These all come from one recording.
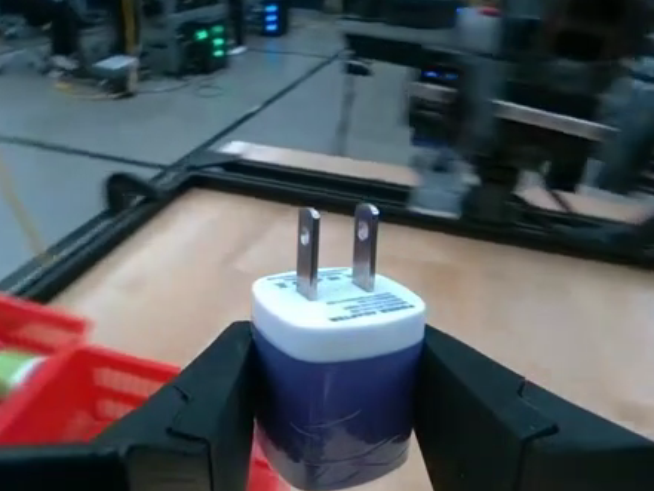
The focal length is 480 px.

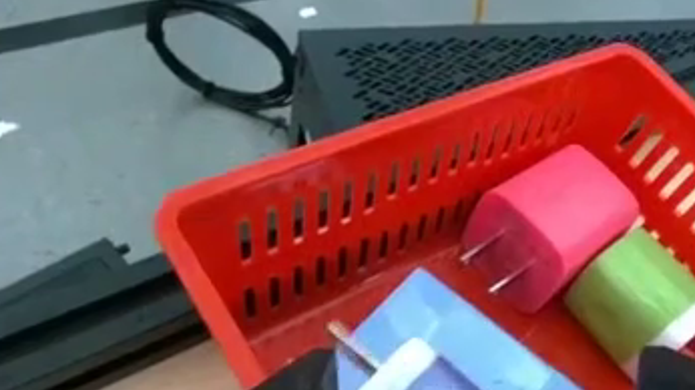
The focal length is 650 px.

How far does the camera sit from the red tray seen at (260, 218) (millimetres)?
149
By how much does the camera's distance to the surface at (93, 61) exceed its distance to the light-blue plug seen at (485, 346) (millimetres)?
1154
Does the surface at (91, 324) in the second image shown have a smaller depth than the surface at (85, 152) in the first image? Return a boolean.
true
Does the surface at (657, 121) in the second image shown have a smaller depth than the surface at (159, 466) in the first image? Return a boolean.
false
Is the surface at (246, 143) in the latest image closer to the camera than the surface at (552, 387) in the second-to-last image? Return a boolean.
false
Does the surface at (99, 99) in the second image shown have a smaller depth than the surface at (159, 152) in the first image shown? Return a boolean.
true
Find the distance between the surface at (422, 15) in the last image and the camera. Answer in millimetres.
1518
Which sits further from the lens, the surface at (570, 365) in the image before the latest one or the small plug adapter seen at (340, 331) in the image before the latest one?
surface at (570, 365) in the image before the latest one
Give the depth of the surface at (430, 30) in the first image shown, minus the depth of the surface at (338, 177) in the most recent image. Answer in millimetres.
741
